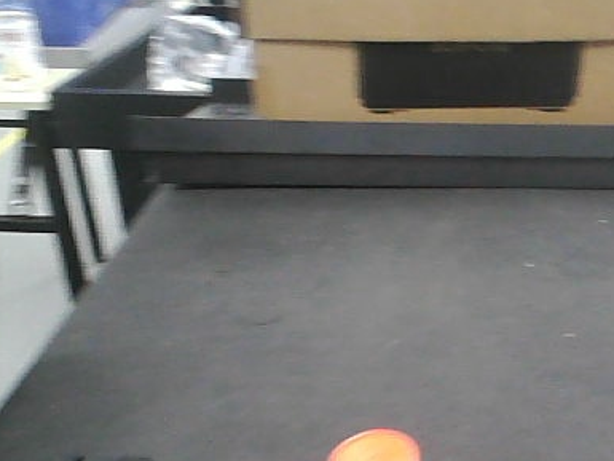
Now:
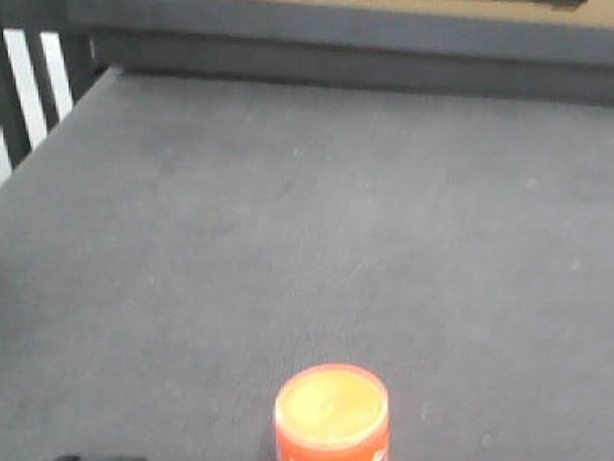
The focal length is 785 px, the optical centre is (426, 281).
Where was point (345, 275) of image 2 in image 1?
[375, 354]
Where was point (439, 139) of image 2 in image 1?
[449, 230]
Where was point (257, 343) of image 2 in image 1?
[306, 416]
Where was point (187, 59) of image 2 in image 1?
[230, 173]
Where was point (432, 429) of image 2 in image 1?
out of view
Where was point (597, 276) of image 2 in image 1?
[587, 344]
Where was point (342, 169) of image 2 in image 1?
[367, 262]
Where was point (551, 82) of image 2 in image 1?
[544, 173]
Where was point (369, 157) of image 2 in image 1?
[390, 250]
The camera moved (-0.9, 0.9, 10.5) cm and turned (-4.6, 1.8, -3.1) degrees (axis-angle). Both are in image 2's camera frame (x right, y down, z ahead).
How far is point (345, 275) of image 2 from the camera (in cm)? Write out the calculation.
In image 1: (375, 354)
Lens distortion: small
Without the rotation = (375, 354) rotated by (4.6, -1.8, 3.1) degrees = (348, 287)
Shift in y = 287 - 275 = 12 px
Pixels from centre = 287 - 281 = 6 px
Depth = (focal length * move down - pixels from centre * move ahead) / shift = (785 * 0.9 - 6 * 10.5) / 12 = (706.5 - 63) / 12 = 643.5 / 12 = 53.6 cm
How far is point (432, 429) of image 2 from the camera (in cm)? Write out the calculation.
In image 1: out of view, so can't triangulate
Depth: about 41.8 cm
